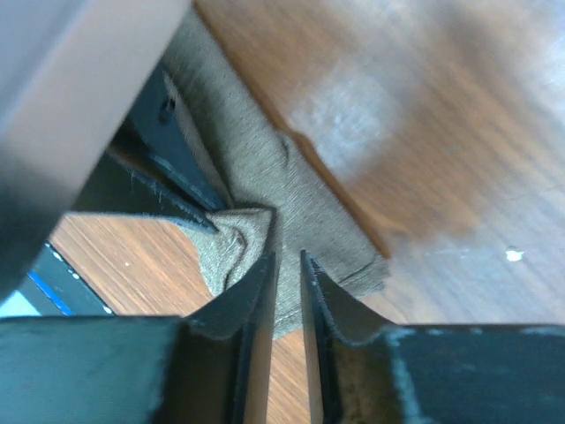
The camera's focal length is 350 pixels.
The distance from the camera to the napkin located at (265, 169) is 160 mm.
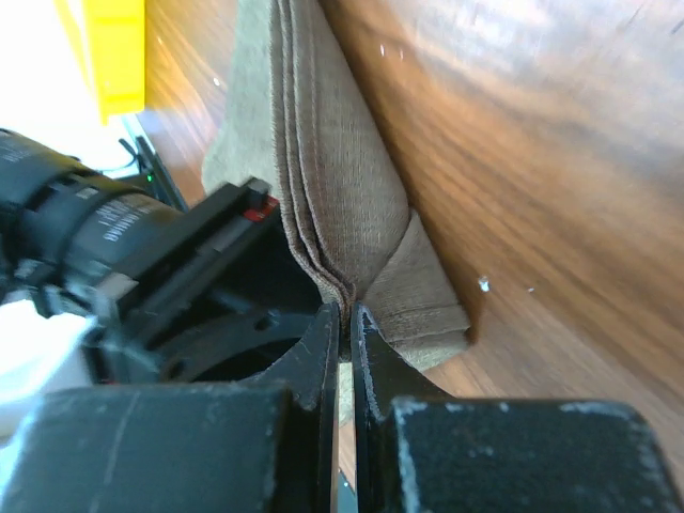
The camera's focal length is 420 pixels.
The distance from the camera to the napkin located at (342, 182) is 165 mm.
